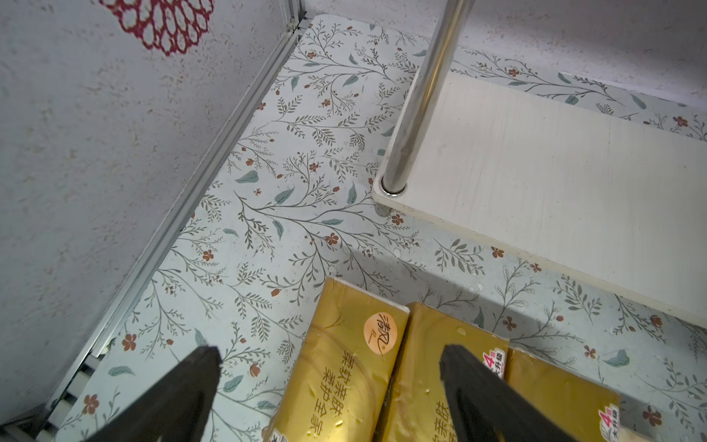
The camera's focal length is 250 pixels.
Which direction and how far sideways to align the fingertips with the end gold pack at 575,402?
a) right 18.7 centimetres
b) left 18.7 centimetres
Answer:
a) right 18.7 centimetres
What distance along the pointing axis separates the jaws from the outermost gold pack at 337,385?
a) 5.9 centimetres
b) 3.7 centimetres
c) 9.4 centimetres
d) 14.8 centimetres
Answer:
a) 5.9 centimetres
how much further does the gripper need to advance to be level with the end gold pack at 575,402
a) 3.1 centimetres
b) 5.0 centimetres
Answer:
b) 5.0 centimetres
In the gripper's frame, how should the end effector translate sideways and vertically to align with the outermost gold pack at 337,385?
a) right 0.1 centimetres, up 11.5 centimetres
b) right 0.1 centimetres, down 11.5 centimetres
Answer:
b) right 0.1 centimetres, down 11.5 centimetres
